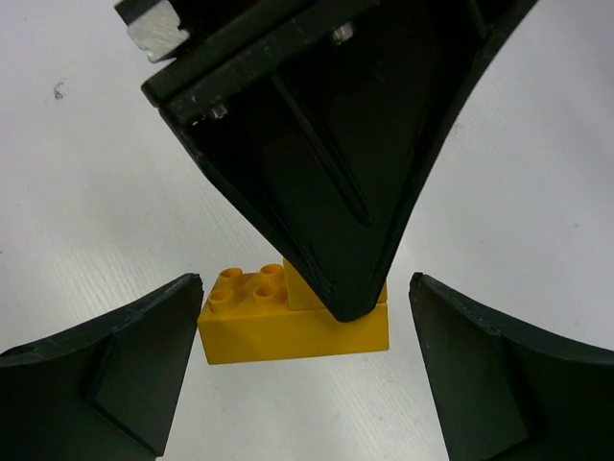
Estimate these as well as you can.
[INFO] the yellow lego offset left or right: 13mm left
